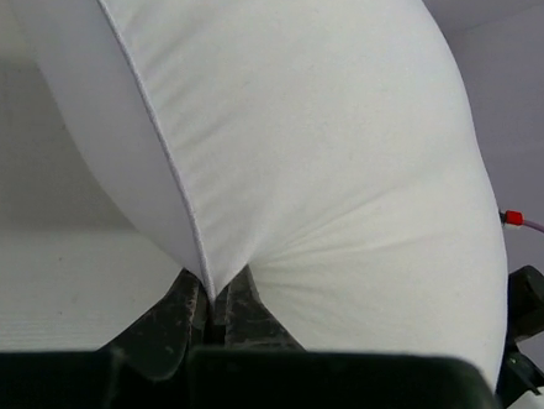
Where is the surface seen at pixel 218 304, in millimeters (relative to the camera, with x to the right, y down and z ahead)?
(-12, 22, 106)

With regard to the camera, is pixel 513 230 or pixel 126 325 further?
pixel 513 230

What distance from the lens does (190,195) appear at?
0.124 m

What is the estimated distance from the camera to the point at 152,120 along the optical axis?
0.401ft

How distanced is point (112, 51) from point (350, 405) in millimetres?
113

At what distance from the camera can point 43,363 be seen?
1.31 inches

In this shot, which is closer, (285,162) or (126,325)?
(285,162)

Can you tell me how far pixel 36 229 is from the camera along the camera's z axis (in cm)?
47.3

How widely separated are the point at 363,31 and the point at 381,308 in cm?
9.0

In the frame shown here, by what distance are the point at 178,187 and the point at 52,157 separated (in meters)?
0.419

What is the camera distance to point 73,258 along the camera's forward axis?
495mm

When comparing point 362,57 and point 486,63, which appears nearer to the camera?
point 362,57

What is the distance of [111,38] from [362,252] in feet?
0.323

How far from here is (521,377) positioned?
54.8 cm

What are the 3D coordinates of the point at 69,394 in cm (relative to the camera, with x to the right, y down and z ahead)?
(-1.4, 1.3, 3.3)

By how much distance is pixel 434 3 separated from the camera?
86.0 centimetres

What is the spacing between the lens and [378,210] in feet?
0.537

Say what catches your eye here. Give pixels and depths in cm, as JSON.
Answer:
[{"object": "pillow", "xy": [322, 137], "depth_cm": 14.8}]
